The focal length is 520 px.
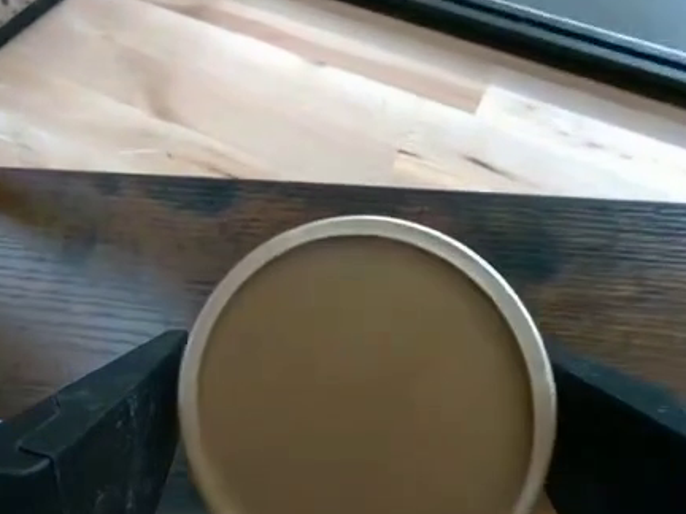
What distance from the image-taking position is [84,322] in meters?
0.199

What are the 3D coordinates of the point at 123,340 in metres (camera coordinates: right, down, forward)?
(-0.087, 0.033, 0.196)

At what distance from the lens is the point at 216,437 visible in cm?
8.3

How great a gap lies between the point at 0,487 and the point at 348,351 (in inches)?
2.06

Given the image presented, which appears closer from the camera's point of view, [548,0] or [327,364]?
[327,364]

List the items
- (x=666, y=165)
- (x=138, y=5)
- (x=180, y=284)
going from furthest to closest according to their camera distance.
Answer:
(x=138, y=5)
(x=666, y=165)
(x=180, y=284)

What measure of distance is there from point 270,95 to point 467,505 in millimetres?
334

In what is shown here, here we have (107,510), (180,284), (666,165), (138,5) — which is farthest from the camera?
(138,5)

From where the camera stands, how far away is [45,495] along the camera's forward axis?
54 millimetres

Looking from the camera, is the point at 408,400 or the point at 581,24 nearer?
the point at 408,400

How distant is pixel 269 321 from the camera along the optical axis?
0.086m

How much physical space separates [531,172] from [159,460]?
1.020 ft

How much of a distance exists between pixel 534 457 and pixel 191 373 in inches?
2.23

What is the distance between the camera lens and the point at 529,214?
208 mm

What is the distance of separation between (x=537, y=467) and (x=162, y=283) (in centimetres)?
16.1

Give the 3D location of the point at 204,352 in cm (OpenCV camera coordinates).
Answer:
(-2.4, 1.6, 8.5)

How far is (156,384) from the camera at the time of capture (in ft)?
0.274

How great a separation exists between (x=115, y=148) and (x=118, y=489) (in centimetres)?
33.5

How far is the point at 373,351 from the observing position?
0.281ft

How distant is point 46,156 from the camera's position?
14.11 inches

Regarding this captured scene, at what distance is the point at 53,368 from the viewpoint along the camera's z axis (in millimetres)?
193

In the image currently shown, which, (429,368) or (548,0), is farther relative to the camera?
(548,0)

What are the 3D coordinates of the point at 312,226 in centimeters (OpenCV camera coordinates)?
(-0.5, -0.5, 8.8)
